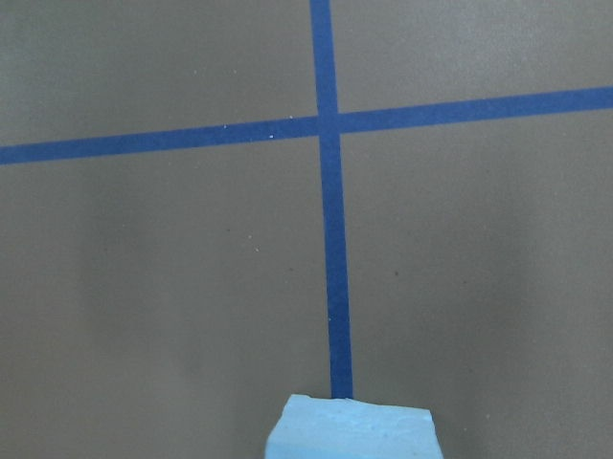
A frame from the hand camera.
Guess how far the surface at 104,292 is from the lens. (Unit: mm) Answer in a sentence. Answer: From the viewpoint of this photo, the surface at 104,292 is 224 mm away.
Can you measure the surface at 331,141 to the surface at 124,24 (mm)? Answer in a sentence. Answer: The vector from the surface at 331,141 to the surface at 124,24 has a length of 131 mm.
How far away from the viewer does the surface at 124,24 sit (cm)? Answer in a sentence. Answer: From the lens, the surface at 124,24 is about 23.7 cm away.
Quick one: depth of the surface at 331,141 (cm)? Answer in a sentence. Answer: Along the camera's viewing axis, the surface at 331,141 is 21.5 cm out.
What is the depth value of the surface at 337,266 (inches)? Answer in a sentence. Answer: The surface at 337,266 lies at roughly 8.2 in from the camera.
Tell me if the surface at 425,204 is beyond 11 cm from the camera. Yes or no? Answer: yes
